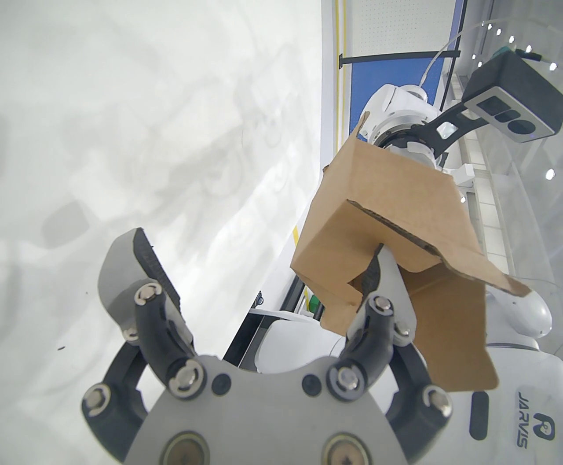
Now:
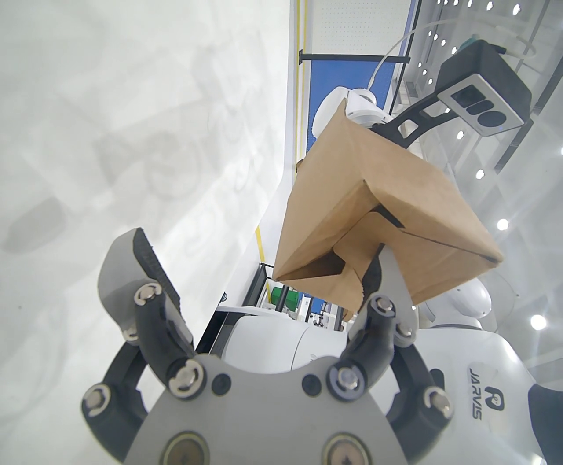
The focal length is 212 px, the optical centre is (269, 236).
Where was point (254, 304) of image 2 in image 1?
[292, 309]
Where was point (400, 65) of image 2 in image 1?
[450, 59]
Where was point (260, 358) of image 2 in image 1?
[292, 363]
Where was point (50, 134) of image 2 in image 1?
[112, 156]
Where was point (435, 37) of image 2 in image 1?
[489, 27]
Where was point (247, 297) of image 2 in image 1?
[285, 303]
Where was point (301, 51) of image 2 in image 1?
[340, 55]
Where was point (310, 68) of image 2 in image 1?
[350, 71]
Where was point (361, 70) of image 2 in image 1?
[408, 67]
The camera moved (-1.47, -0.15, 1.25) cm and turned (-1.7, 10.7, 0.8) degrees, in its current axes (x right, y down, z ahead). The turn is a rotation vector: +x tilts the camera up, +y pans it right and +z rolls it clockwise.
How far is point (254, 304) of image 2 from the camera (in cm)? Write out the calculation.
Same point in image 1: (292, 309)
Lens distortion: small
With the camera's turn undone = (292, 309) rotated by (1.7, -10.7, -0.8) degrees = (253, 302)
Parallax in y = 302 - 304 = -2 px, too small to triangulate
Estimated depth: about 260.1 cm
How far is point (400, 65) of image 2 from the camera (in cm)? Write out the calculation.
Same point in image 1: (450, 59)
Lens distortion: too large to triangulate
Estimated depth: about 216.0 cm
